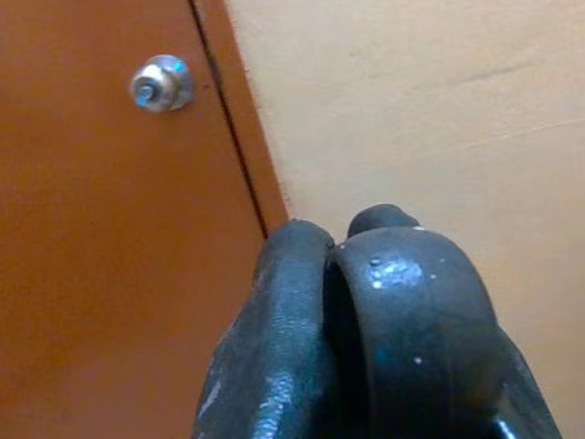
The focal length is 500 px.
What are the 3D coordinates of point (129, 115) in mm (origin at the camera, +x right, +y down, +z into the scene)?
(-177, -114, 555)

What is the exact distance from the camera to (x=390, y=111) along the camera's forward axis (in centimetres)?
51.6

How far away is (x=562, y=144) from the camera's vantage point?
50.9cm

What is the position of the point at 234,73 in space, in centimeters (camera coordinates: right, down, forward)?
(-5.8, -14.9, 51.4)

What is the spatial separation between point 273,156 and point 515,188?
265 mm

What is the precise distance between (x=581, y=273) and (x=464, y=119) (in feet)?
0.78

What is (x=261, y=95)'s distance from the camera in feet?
1.74

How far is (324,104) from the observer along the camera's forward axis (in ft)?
1.72

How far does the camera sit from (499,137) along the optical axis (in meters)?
0.51

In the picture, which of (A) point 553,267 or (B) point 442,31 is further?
(A) point 553,267

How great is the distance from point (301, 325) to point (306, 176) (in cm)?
50.7

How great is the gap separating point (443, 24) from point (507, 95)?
9.8 cm

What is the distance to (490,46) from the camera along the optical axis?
47.4 centimetres

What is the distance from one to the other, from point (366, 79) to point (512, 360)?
1.535ft

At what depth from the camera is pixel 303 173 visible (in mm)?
565

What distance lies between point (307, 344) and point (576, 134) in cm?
53.8

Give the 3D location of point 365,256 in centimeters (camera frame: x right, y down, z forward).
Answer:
(0.9, 0.4, 6.2)

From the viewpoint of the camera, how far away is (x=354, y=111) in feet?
1.71

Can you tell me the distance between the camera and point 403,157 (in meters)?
0.54
